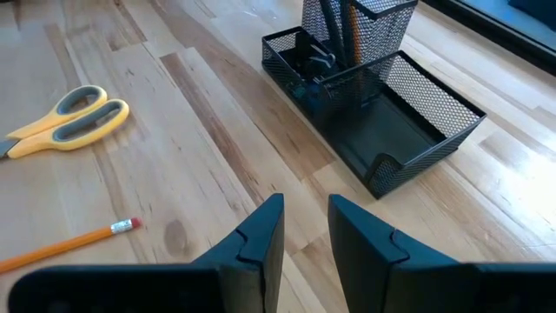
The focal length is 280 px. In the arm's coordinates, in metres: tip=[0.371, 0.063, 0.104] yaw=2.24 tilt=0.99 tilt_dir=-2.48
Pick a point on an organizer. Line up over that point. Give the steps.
Organizer: pixel (393, 118)
Spot straight below the gripper: (297, 277)
Gap right in the image: about 0.104 m
Gap up in the image: about 0.156 m
Image right, in the arm's axes = (cos(yaw), sin(yaw)) = (cos(2.24), sin(2.24)) = (-0.620, 0.784)
Image up, in the arm's axes = (-sin(yaw), cos(yaw)) = (-0.784, -0.620)
Move = gap right * image right + gap up * image up = 0.104 * (-0.620, 0.784) + 0.156 * (-0.784, -0.620) = (-0.187, -0.015) m
New position = tip + move = (0.371, 0.063) + (-0.187, -0.015) = (0.184, 0.048) m
Distance to move = sqrt((-0.187)^2 + (-0.015)^2) = 0.188 m
Lined up to begin with (within 0.02 m)? 0.188 >= 0.02, so no
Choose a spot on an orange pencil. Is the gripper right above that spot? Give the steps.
Orange pencil: pixel (126, 225)
Spot straight below the gripper: (297, 277)
Gap right in the image: about -0.129 m
Gap up in the image: about 0.033 m
Image right, in the arm's axes = (cos(yaw), sin(yaw)) = (cos(2.24), sin(2.24)) = (-0.620, 0.784)
Image up, in the arm's axes = (-sin(yaw), cos(yaw)) = (-0.784, -0.620)
Move = gap right * image right + gap up * image up = -0.129 * (-0.620, 0.784) + 0.033 * (-0.784, -0.620) = (0.054, -0.122) m
New position = tip + move = (0.371, 0.063) + (0.054, -0.122) = (0.425, -0.059) m
Distance to move = sqrt(0.054^2 + (-0.122)^2) = 0.133 m
Lined up (within 0.02 m)? 0.133 >= 0.02, so no
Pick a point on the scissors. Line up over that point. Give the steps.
Scissors: pixel (61, 131)
Spot straight below the gripper: (297, 277)
Gap right in the image: about -0.212 m
Gap up in the image: about 0.119 m
Image right, in the arm's axes = (cos(yaw), sin(yaw)) = (cos(2.24), sin(2.24)) = (-0.620, 0.784)
Image up, in the arm's axes = (-sin(yaw), cos(yaw)) = (-0.784, -0.620)
Move = gap right * image right + gap up * image up = -0.212 * (-0.620, 0.784) + 0.119 * (-0.784, -0.620) = (0.038, -0.240) m
New position = tip + move = (0.371, 0.063) + (0.038, -0.240) = (0.409, -0.177) m
Distance to move = sqrt(0.038^2 + (-0.240)^2) = 0.243 m
Lined up to begin with (within 0.02 m)? 0.243 >= 0.02, so no
